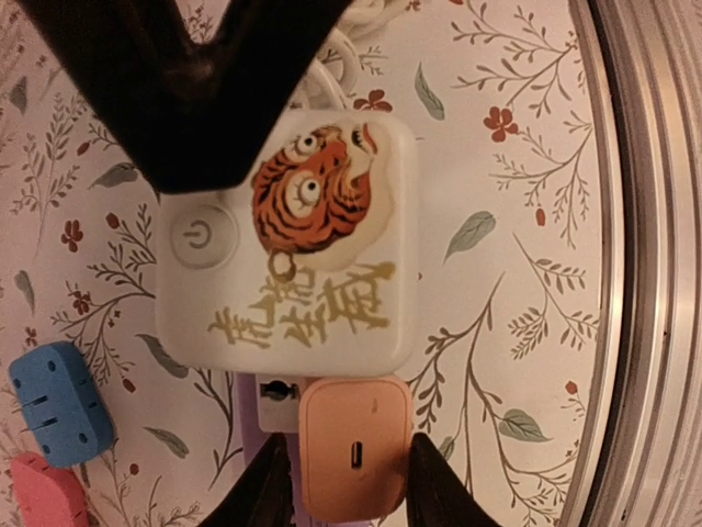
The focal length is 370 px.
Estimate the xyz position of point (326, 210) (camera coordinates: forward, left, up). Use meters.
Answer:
(0.071, 0.004, 0.009)

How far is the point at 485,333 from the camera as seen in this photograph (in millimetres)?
160

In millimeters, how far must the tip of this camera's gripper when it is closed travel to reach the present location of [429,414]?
78

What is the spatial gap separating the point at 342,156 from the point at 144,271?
135 mm

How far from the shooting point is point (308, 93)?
143 mm

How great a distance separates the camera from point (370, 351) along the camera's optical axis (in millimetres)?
70

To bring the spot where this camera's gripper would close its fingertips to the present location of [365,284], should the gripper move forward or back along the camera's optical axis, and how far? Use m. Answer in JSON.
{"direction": "back", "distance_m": 0.022}

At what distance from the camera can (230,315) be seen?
71 mm

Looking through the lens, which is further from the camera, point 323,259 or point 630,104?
point 630,104

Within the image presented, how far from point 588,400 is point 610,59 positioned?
199 millimetres

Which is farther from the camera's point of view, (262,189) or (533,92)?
(533,92)

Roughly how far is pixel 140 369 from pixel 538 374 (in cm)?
19.4

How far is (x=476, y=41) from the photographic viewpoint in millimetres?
167

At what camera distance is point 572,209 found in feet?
0.534

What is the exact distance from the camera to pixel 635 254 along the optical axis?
0.559 feet

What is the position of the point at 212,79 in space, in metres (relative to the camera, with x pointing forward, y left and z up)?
(0.043, 0.018, 0.023)

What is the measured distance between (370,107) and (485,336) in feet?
0.388

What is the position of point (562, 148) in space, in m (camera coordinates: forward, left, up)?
(0.164, -0.109, 0.056)

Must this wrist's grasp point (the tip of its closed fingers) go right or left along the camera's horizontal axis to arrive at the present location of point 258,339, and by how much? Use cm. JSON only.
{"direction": "left", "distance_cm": 1.8}

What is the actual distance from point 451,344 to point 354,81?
0.419 feet

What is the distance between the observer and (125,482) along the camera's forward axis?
157 millimetres

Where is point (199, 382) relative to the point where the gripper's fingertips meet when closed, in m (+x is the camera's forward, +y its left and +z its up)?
(0.067, 0.070, -0.006)

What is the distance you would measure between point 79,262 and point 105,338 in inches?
1.67

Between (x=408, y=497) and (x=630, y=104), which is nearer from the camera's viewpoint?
(x=408, y=497)

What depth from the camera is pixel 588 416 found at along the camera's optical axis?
15.9cm
